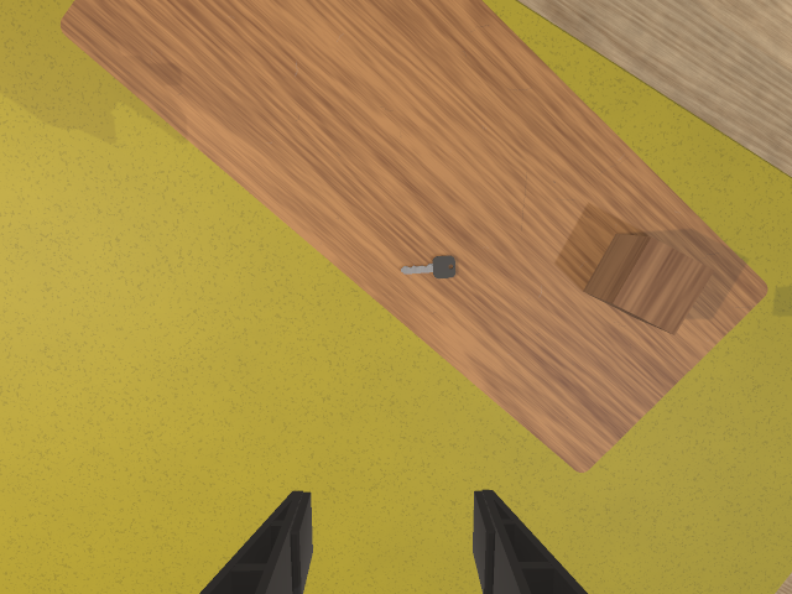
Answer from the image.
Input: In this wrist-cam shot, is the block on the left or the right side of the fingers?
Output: right
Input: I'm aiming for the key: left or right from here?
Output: right
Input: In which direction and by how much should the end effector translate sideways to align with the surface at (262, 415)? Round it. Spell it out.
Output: twelve centimetres left
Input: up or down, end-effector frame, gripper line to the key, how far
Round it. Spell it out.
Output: four centimetres up
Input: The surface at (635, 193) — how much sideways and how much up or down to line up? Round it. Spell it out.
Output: twenty centimetres right, ten centimetres up
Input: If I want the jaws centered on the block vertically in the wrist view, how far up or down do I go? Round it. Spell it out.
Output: three centimetres up
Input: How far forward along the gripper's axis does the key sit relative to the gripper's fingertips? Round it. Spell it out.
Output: twenty-eight centimetres
